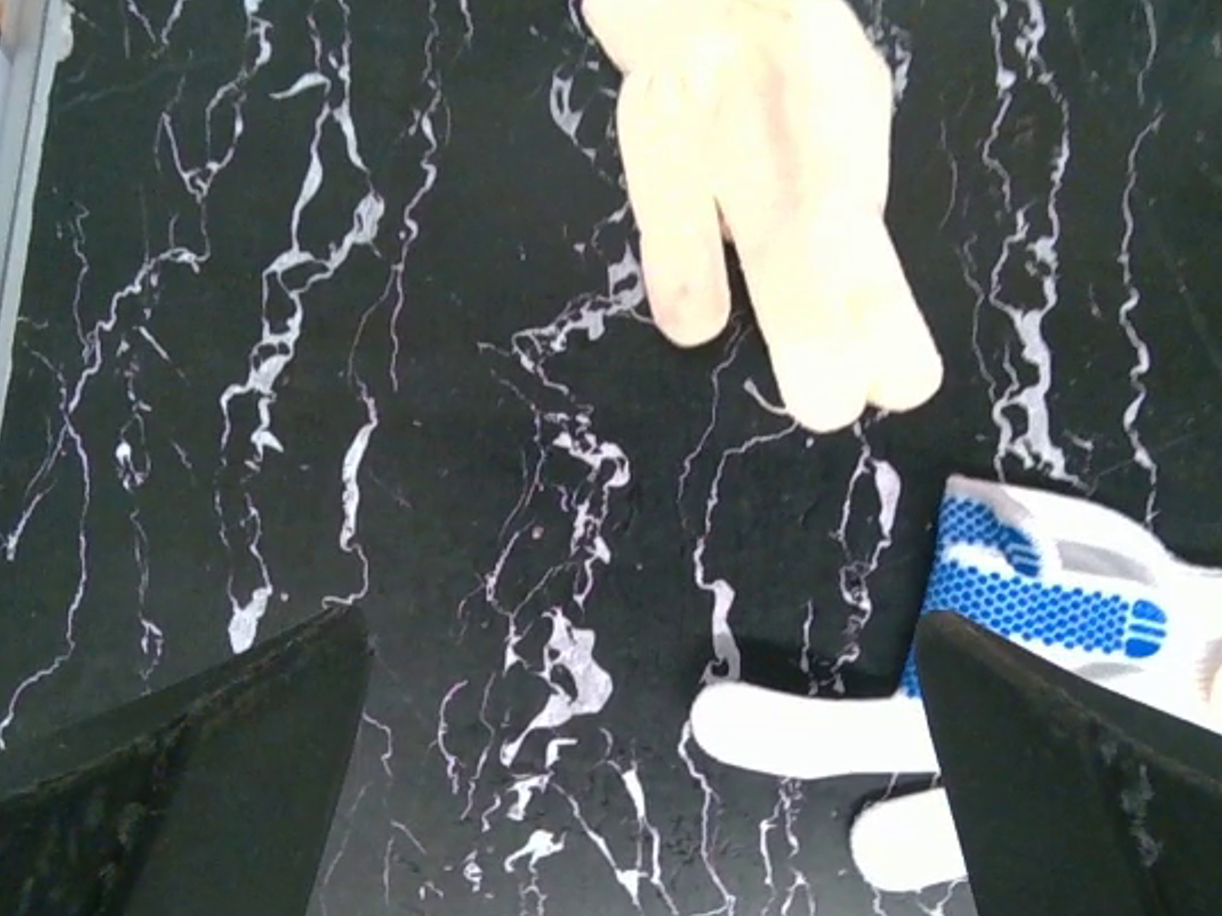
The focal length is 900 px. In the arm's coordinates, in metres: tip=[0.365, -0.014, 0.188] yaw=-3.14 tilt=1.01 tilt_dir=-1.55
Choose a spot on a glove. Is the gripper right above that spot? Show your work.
Glove: pixel (757, 97)
Spot straight below the gripper: (660, 639)
Gap right in the picture: about 0.036 m
Gap up in the picture: about 0.197 m
Picture right, in the arm's axes = (cos(yaw), sin(yaw)) = (cos(-3.14), sin(-3.14)) = (-1.000, -0.002)
Picture up, in the arm's axes = (-sin(yaw), cos(yaw)) = (0.002, -1.000)
Move = gap right * picture right + gap up * picture up = 0.036 * (-1.000, -0.002) + 0.197 * (0.002, -1.000) = (-0.036, -0.197) m
Goal = tip + move = (0.365, -0.014) + (-0.036, -0.197) = (0.329, -0.211) m
Length of the move = sqrt((-0.036)^2 + (-0.197)^2) = 0.200 m
Lined up (within 0.02 m)? 0.200 >= 0.02, so no
